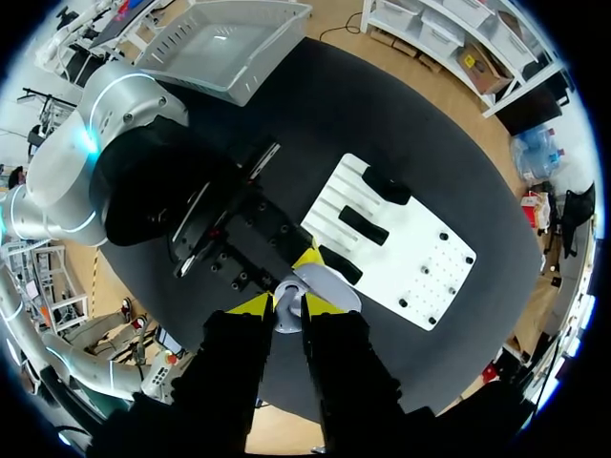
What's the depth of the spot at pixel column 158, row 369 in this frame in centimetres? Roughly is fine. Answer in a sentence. The scene depth at the spot at pixel column 158, row 369 is 33 centimetres.
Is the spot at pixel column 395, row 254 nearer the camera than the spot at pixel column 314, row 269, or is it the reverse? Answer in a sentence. Of the two, the spot at pixel column 395, row 254 and the spot at pixel column 314, row 269, the one nearest the camera is the spot at pixel column 314, row 269.
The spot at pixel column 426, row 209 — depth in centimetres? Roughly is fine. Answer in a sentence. The spot at pixel column 426, row 209 lies at roughly 25 centimetres from the camera.
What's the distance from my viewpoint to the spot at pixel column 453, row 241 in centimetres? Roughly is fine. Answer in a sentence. The spot at pixel column 453, row 241 appears at a camera distance of 25 centimetres.
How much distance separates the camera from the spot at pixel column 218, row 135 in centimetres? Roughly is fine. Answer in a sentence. From where the picture was taken, the spot at pixel column 218, row 135 is about 30 centimetres away.
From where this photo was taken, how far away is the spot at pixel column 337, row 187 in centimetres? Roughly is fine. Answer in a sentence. The depth of the spot at pixel column 337, row 187 is 27 centimetres.
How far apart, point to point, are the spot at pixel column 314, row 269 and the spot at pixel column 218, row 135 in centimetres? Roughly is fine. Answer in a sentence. A straight line from the spot at pixel column 314, row 269 to the spot at pixel column 218, row 135 would be 29 centimetres long.
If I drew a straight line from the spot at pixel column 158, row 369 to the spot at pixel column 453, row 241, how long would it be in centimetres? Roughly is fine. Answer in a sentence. The spot at pixel column 158, row 369 and the spot at pixel column 453, row 241 are 71 centimetres apart.
